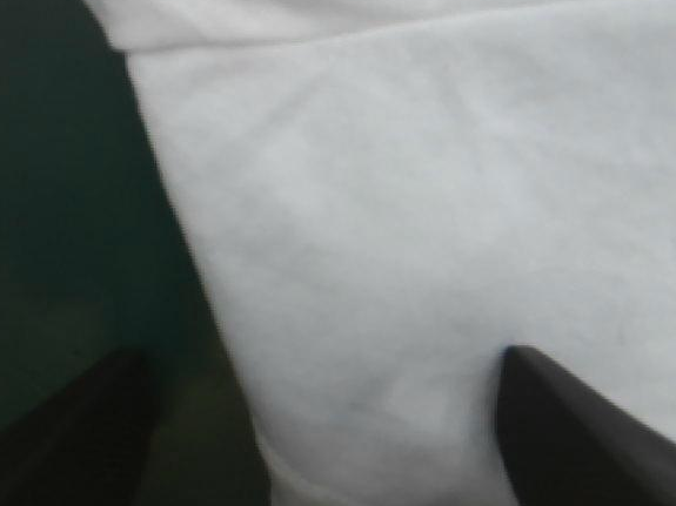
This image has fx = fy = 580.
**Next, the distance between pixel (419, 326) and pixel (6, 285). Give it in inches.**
3 in

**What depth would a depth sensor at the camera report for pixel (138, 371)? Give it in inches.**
4 in

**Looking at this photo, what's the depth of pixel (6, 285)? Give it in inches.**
4 in

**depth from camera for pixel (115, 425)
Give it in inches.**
4 in

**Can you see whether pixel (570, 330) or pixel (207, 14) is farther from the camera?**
Pixel (570, 330)

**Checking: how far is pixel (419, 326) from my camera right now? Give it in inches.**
4 in

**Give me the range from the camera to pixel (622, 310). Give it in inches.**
5 in

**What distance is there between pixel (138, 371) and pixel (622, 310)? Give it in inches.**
4 in

